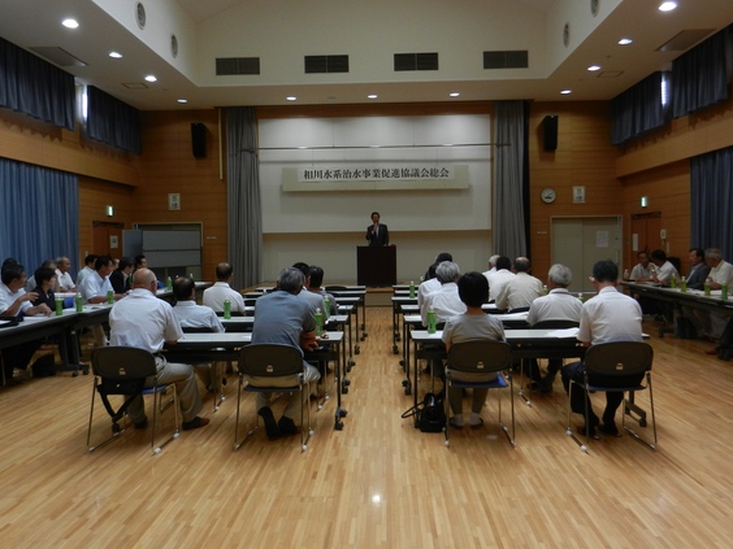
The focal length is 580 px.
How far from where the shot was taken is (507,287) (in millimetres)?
6654

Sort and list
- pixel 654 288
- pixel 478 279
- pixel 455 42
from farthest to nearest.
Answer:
pixel 455 42, pixel 654 288, pixel 478 279

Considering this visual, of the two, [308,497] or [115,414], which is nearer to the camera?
[308,497]

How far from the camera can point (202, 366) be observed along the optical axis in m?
5.98

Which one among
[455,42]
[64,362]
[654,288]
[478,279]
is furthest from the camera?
[455,42]

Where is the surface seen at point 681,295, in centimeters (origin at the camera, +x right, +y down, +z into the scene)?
(432, 28, 795)

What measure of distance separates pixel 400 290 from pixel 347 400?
475cm

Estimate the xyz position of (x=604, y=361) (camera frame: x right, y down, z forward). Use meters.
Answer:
(1.68, 0.61, 4.10)

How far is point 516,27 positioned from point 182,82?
6714 millimetres

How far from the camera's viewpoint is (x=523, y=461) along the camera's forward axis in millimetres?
4088

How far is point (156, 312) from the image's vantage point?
4.48 m

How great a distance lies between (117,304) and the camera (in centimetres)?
455

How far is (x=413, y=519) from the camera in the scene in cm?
325

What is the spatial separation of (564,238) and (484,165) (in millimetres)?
2594

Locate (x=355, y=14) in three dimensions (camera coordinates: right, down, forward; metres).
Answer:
(-0.22, -5.21, 11.70)

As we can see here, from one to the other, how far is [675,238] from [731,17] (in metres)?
4.20

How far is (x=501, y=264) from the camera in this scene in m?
7.67

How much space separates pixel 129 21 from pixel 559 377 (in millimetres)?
7822

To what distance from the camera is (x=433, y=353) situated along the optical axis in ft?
15.7

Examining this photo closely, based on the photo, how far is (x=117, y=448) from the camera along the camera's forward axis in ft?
14.7

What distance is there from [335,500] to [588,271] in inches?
465

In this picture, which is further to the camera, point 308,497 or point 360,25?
point 360,25

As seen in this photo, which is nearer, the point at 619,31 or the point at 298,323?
the point at 298,323
